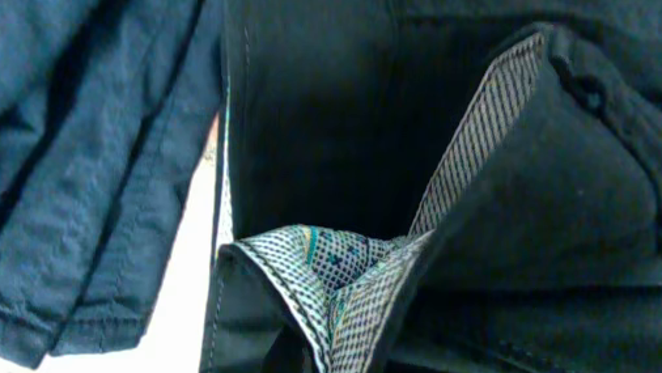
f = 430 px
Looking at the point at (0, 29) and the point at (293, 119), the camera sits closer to the point at (0, 29).
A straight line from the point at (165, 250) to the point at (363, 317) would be 0.079 m long.
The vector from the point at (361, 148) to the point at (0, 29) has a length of 0.092 m.
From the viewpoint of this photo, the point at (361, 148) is 0.130 m away.
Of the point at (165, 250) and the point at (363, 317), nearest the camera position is the point at (363, 317).
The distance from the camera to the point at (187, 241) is 0.138 m.
